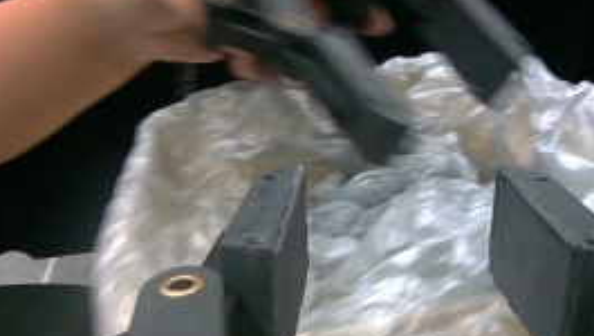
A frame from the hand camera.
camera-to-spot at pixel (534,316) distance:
0.078 metres
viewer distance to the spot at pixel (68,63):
0.293 metres
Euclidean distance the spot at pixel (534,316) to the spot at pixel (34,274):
1.639 metres
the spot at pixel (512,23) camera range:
1.360 metres
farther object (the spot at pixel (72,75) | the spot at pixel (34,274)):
the spot at pixel (34,274)
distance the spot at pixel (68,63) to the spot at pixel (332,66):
0.211 metres
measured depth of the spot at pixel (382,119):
0.129 metres
